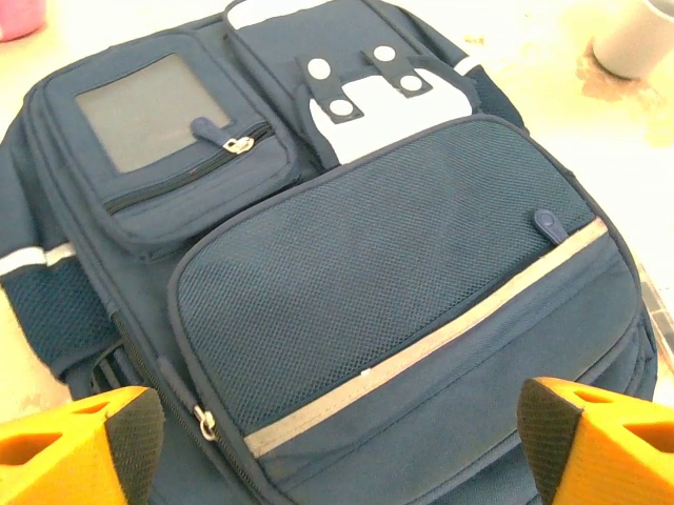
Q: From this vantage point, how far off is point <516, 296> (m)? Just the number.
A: 0.209
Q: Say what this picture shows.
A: A navy-blue backpack lies on a pale surface, with the orange-yellow and black fingers of a gripper visible in the lower corners.
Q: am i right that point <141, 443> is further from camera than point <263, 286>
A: No.
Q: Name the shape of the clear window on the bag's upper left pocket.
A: Roughly rectangular
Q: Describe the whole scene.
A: A navy-blue backpack with mesh panels, zippers and light-coloured strips fills most of the view, lying on a pale, brightly lit surface. A whitish cup-like object stands in the top right corner, and part of a pink object shows in the top left. Two orange-yellow and black gripper fingers reach in from the bottom corners.
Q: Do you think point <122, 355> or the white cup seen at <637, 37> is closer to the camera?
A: point <122, 355>
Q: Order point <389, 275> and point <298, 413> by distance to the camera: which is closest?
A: point <298, 413>
